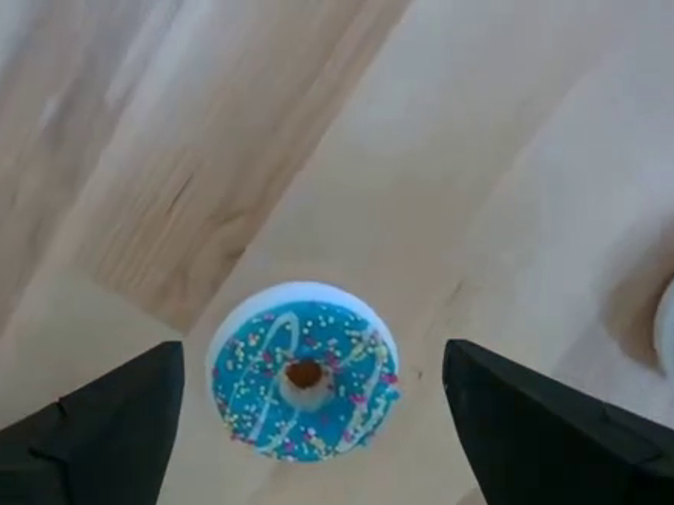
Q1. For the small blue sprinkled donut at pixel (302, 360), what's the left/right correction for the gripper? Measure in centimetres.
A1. 0.3 cm to the left

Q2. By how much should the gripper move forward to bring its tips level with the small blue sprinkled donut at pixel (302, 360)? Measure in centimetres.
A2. 1.3 cm

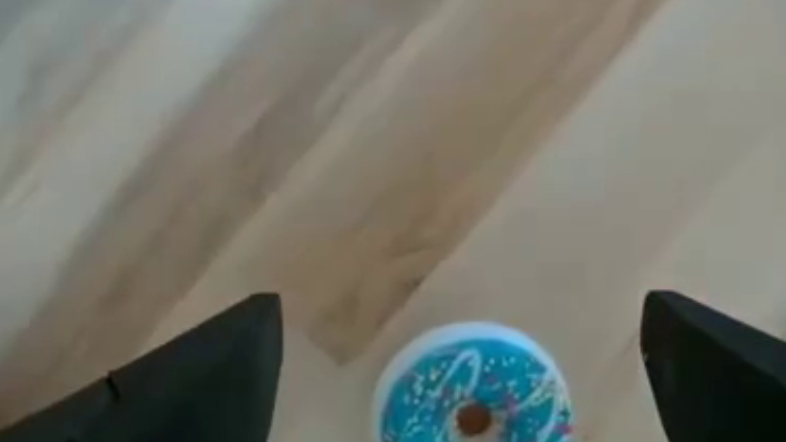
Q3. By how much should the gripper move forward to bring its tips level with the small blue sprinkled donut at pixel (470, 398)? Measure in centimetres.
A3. 4.0 cm

